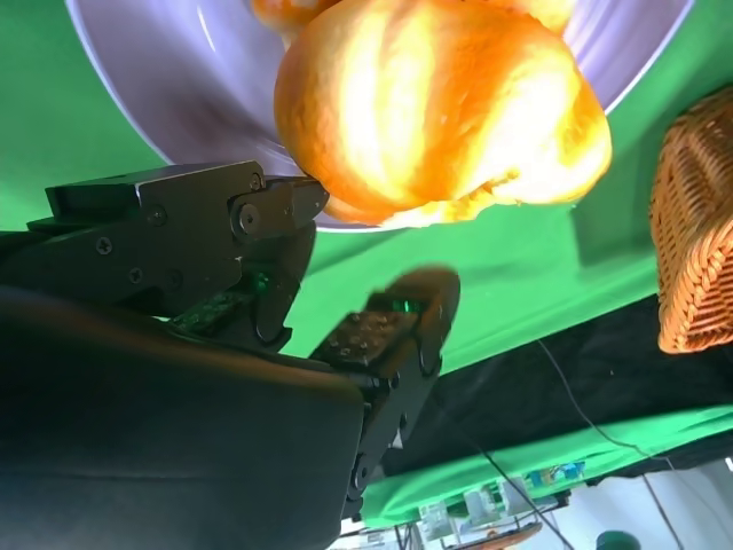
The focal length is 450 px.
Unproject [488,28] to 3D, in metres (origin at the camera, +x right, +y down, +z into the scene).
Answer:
(0.028, -0.059, 0.106)

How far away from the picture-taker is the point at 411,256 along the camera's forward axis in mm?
267

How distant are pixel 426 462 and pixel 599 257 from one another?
1.797 feet

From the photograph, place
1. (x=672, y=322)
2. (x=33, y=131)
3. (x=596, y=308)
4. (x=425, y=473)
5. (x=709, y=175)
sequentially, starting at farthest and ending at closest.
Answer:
(x=425, y=473), (x=596, y=308), (x=672, y=322), (x=709, y=175), (x=33, y=131)

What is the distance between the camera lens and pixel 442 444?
769 millimetres

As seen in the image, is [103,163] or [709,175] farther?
[709,175]

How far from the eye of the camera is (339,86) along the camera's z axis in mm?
111

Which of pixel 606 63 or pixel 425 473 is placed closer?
pixel 606 63

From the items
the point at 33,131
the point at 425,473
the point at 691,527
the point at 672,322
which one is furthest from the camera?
the point at 691,527

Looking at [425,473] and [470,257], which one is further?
[425,473]

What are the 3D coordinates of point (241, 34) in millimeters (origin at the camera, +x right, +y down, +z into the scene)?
(-43, -78, 144)

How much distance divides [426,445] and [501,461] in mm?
127

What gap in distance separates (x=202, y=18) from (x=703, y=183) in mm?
234

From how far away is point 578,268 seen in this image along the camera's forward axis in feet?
1.125

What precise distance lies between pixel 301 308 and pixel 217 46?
0.168 metres

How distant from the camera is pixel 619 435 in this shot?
2.325 feet

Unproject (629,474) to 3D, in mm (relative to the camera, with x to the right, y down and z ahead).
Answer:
(606, 473, 1039)

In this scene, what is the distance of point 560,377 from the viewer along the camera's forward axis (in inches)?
30.03

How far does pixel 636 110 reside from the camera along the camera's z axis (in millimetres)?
216

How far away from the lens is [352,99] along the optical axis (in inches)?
4.39

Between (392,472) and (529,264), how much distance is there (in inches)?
22.95

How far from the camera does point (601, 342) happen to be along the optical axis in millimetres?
759

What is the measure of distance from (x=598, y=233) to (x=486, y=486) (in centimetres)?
59.4
